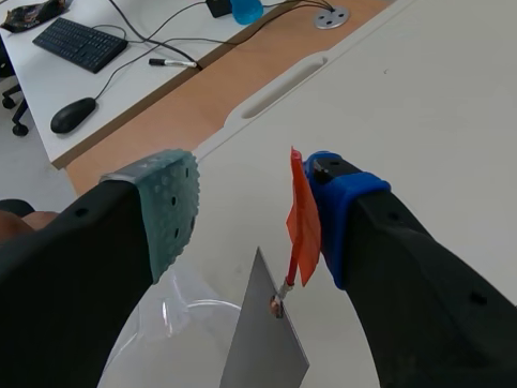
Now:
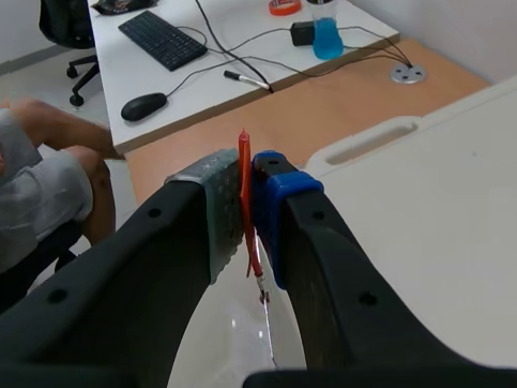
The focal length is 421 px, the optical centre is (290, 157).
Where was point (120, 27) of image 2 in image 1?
[34, 41]
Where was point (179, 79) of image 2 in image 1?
[105, 79]
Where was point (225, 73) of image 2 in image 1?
[150, 61]
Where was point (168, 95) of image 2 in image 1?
[96, 98]
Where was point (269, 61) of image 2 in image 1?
[191, 39]
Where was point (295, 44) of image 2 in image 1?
[215, 15]
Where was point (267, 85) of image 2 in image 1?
[194, 63]
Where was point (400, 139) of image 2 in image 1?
[312, 76]
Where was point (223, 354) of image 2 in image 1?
[162, 334]
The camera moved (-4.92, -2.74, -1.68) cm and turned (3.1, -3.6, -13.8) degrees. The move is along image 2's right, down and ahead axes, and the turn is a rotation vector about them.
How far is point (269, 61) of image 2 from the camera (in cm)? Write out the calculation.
In image 1: (191, 39)
Lens distortion: small
Without the rotation = (191, 39) rotated by (-3.1, 3.6, 13.8) degrees = (247, 48)
Disparity in x = 247 - 269 = -22 px
Pixels from centre = 247 - 290 = -43 px
Depth = (focal length × move right - pixels from centre × move ahead) / disparity = (421 × (-4.92) - (-43) × (-1.68)) / (-22) = (-2071.32 - 72.24) / (-22) = -2143.56 / (-22) = 97.4 cm
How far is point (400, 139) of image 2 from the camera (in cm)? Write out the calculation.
In image 1: (312, 76)
Lens distortion: small
Without the rotation = (312, 76) rotated by (-3.1, 3.6, 13.8) degrees = (354, 109)
Disparity in x = 354 - 400 = -46 px
Pixels from centre = 354 - 290 = 64 px
Depth = (focal length × move right - pixels from centre × move ahead) / disparity = (421 × (-4.92) - 64 × (-1.68)) / (-46) = (-2071.32 - (-107.52)) / (-46) = -1963.8 / (-46) = 42.7 cm
